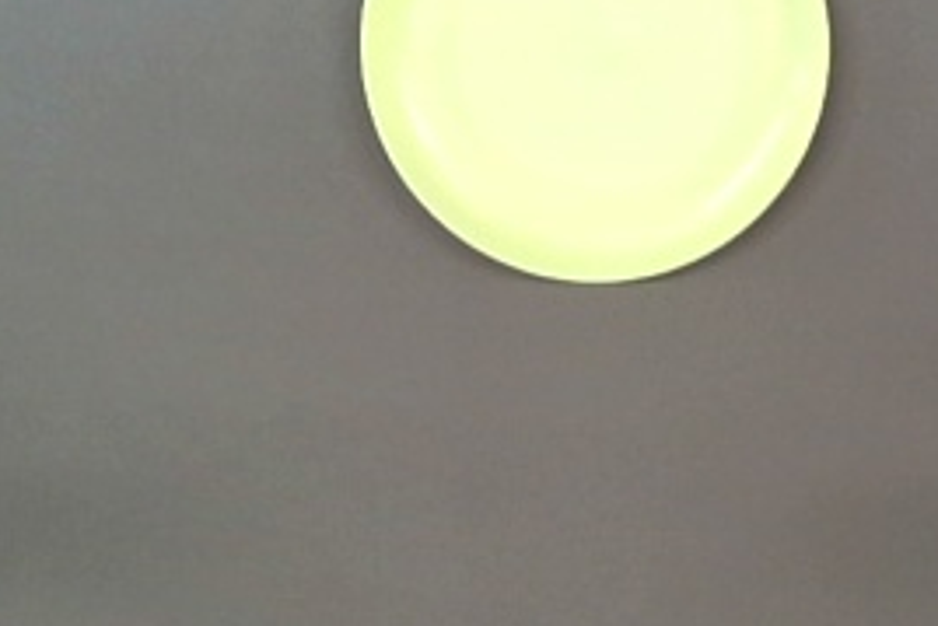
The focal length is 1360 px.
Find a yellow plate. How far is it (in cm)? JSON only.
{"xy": [596, 5], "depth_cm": 54.0}
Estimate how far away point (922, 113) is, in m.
0.549
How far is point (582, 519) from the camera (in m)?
0.581
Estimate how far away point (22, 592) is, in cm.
59.4
